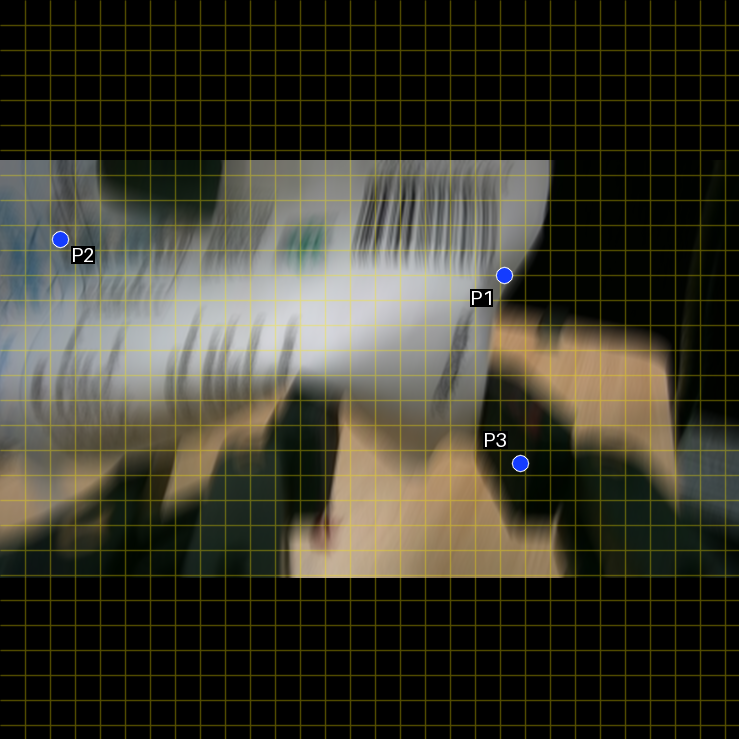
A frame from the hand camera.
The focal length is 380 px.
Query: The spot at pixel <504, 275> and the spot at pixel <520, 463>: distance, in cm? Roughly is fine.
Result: about 4 centimetres
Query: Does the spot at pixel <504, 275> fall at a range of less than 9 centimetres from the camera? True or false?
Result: true
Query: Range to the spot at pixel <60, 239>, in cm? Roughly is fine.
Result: about 9 centimetres
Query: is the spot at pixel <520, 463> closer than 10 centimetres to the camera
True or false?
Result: true
